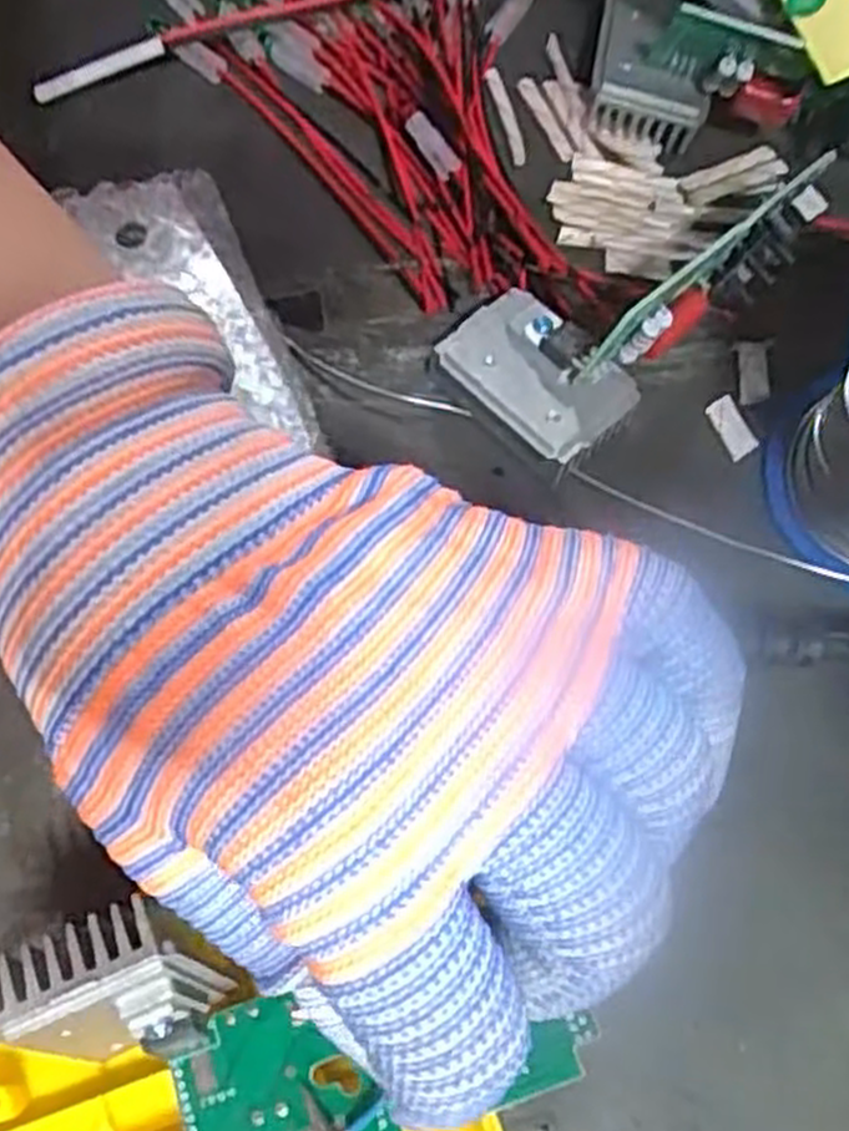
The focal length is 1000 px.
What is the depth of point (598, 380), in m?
0.228
